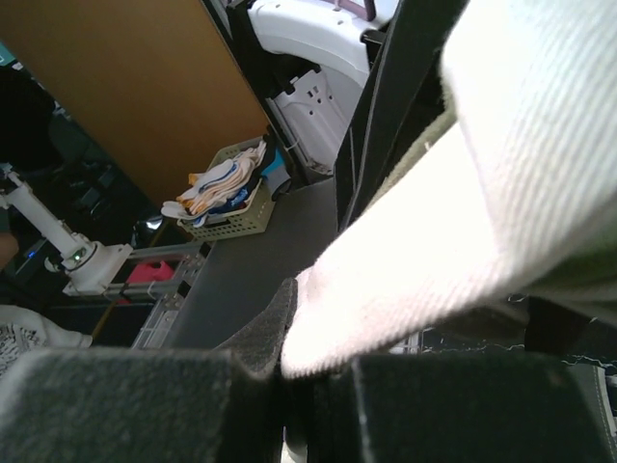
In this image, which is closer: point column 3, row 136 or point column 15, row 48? point column 15, row 48
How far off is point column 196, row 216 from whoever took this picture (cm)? 83.0 centimetres or so.
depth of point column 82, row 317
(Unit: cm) I'd say 234.6 centimetres.
